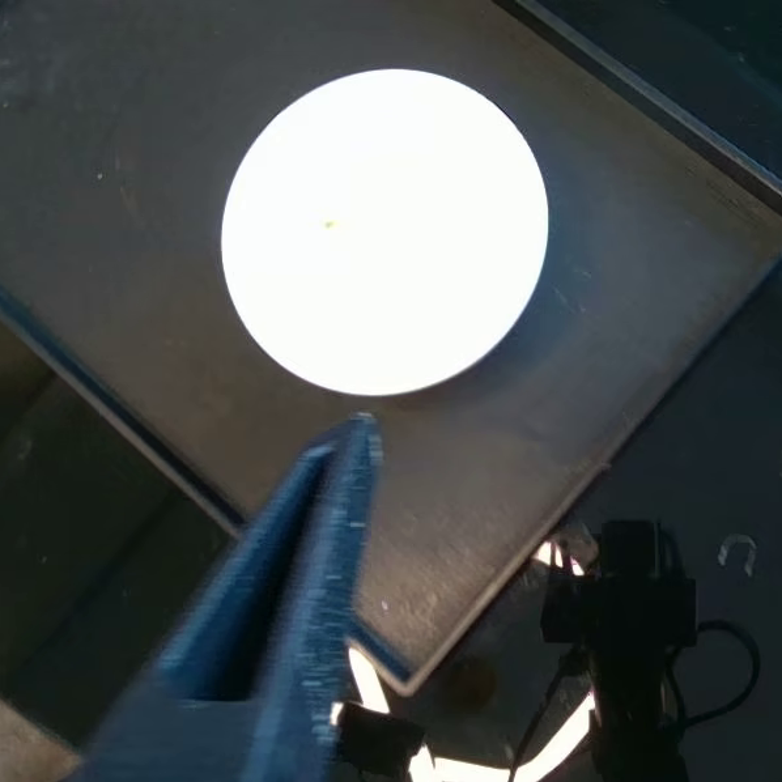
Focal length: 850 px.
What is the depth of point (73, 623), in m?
0.36
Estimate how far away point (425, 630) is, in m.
0.35
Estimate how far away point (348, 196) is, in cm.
32.4
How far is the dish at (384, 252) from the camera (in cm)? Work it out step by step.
Actual size: about 12.4 cm
Endpoints: (384, 69), (384, 395)
Size in pixels = 395 - 69 = 326 px
Depth = focal length * actual size / size in pixels = 850 * 12.4 / 326 = 32.3 cm
